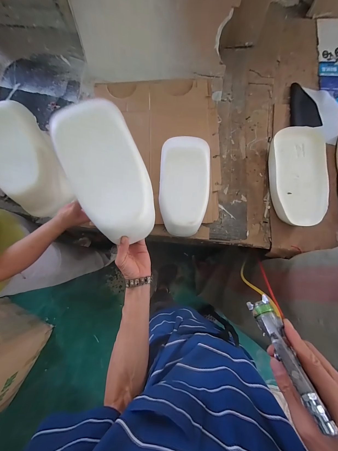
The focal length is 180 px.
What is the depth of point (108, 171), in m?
0.40
